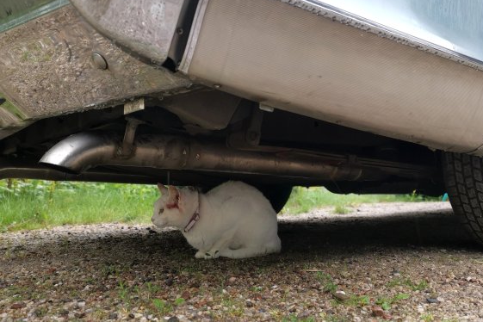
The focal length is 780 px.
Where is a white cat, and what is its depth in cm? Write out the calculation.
Pixel: (220, 219)
Edge pixels: (155, 204), (277, 235)
Apparent size = sqrt((277 - 155)^2 + (235 - 204)^2) = 126 px
Actual size: about 40.4 cm
Distance = focal length * actual size / apparent size = 780 * 40.4 / 126 = 250.1 cm
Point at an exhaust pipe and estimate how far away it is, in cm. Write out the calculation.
Pixel: (197, 157)
Edge pixels: (50, 150), (414, 173)
Apparent size = sqrt((414 - 50)^2 + (173 - 150)^2) = 365 px
Actual size: about 99.7 cm
Distance = focal length * actual size / apparent size = 780 * 99.7 / 365 = 213.1 cm
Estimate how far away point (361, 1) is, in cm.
185.8
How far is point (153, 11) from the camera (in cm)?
171.9
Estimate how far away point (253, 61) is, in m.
1.791
